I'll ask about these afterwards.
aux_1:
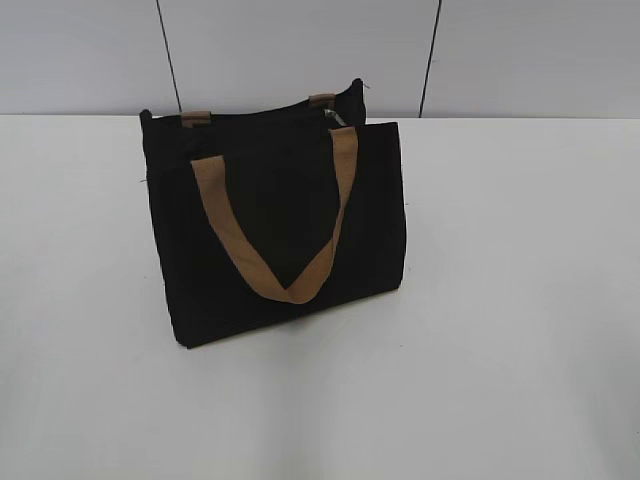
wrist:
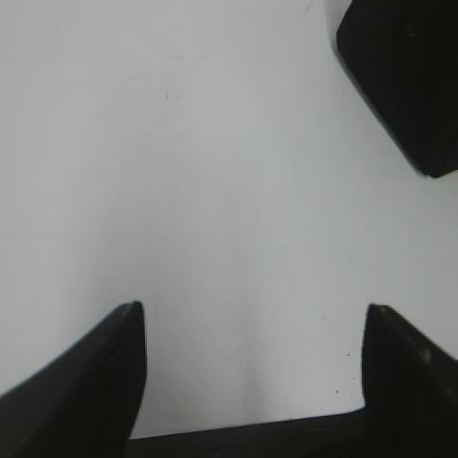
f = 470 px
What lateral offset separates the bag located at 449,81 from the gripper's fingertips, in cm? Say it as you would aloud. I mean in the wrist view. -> right: fourteen centimetres
